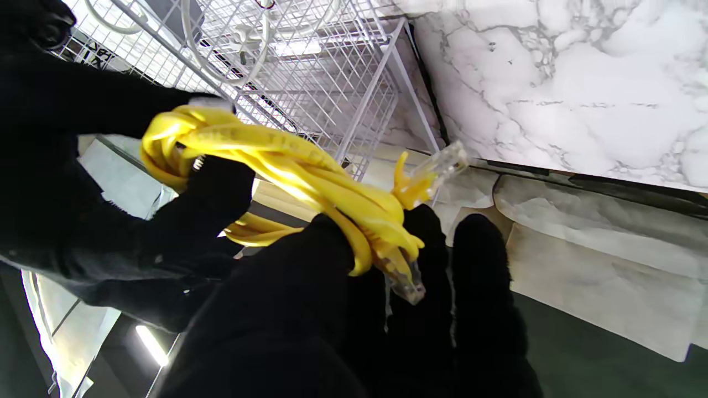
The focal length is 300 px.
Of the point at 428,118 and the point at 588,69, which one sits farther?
the point at 428,118

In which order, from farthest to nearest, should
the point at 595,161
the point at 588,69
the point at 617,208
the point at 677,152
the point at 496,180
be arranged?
the point at 496,180 > the point at 617,208 > the point at 595,161 > the point at 677,152 > the point at 588,69

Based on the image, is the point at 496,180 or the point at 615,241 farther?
the point at 496,180

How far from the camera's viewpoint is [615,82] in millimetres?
244

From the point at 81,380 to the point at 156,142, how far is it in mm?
1548

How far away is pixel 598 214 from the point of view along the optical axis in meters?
0.612

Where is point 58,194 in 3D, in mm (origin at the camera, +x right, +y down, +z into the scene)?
(-106, -6, 109)

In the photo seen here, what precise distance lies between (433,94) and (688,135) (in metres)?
0.234

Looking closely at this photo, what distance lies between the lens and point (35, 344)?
321.9 cm

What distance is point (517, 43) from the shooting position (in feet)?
0.820

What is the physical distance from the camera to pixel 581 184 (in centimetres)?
65.2

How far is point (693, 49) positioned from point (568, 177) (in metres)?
0.544

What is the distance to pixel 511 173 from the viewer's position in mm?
729

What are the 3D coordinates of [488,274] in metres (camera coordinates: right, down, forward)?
(0.052, 0.023, 0.111)

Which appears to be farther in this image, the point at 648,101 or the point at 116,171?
the point at 116,171

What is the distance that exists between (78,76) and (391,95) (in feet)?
0.937

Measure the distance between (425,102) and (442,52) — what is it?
0.088m

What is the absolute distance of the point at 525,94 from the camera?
0.300 meters

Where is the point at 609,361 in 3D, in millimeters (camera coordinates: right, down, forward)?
(447, 255, 508)

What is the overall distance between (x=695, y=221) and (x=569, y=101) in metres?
0.517

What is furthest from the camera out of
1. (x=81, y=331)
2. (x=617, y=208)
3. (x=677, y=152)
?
(x=81, y=331)

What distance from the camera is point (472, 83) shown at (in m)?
0.315

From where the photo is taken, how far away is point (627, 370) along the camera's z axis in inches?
19.42
